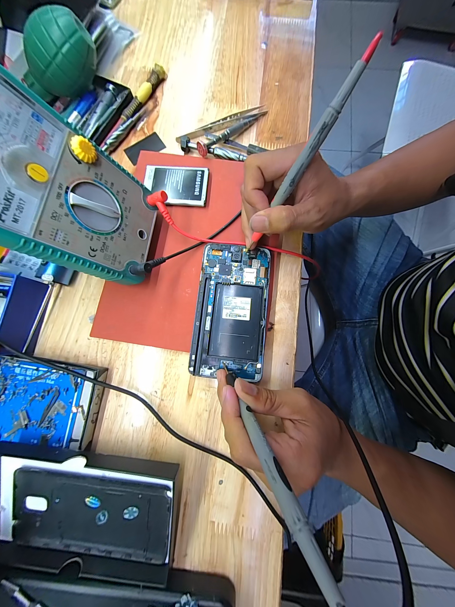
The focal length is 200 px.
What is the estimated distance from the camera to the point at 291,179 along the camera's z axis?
0.159 meters

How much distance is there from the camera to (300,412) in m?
0.159

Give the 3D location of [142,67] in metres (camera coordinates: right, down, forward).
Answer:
(-0.128, -0.356, 0.295)

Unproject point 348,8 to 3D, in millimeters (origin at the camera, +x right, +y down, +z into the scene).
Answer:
(839, -2044, 1357)

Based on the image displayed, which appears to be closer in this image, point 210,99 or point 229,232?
point 229,232

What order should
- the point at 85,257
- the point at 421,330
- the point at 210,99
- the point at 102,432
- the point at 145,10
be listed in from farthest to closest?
the point at 145,10, the point at 210,99, the point at 421,330, the point at 102,432, the point at 85,257

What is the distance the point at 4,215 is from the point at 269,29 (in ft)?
1.509

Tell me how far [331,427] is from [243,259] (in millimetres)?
180

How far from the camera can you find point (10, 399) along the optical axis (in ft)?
0.688

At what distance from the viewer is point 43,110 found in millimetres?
139

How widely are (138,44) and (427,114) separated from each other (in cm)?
104.3

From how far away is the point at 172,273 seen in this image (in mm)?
230

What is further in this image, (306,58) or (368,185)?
(306,58)

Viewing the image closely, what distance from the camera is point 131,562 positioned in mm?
182

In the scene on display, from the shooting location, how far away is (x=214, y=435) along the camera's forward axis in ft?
0.676

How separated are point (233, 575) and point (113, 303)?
0.968 ft

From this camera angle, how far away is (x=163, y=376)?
0.217m

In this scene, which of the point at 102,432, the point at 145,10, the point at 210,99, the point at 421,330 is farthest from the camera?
the point at 145,10

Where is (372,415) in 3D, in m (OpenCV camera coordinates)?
(0.250, 0.194, 0.339)

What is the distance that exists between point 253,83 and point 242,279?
0.302 m

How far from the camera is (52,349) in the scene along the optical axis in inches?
8.89

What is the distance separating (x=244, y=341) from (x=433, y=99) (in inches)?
46.48

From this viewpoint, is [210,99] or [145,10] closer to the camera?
[210,99]
